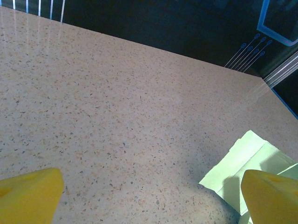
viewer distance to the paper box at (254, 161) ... 22.4 cm
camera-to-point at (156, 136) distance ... 28.2 cm
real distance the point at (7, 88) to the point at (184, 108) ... 28.2 cm
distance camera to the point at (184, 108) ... 36.1 cm
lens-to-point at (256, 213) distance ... 8.2 cm
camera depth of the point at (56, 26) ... 33.3 cm
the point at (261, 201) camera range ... 7.8 cm
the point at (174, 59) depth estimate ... 47.1 cm
